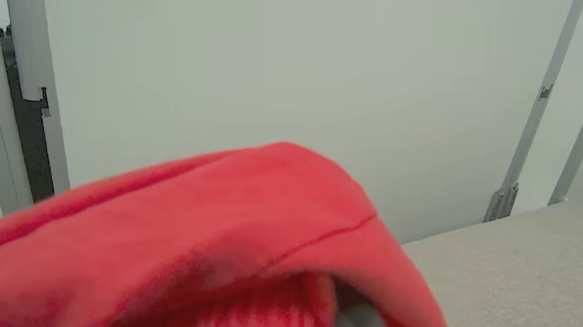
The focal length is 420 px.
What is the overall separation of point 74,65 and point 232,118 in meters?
0.20

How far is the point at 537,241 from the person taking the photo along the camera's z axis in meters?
0.55

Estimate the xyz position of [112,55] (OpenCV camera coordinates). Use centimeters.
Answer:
(-19.8, -11.9, 48.2)

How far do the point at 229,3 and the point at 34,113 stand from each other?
25.3 centimetres

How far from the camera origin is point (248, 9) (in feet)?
1.76

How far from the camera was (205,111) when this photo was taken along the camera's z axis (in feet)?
1.85

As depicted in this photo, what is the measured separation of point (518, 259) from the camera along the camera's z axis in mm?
500

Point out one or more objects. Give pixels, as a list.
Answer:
- red clothing [118,265]

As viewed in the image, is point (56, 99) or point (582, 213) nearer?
point (56, 99)

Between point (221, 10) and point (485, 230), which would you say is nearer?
point (221, 10)

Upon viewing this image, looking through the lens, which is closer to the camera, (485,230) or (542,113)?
(485,230)

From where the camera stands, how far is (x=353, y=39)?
63.2 centimetres

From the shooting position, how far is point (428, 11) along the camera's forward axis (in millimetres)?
679

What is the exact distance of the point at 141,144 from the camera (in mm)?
539

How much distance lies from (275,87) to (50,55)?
0.27 metres

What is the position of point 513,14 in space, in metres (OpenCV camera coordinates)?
(0.427, -0.288, 0.793)

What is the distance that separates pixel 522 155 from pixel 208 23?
0.87 meters

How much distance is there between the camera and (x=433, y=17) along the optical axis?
69.3 cm
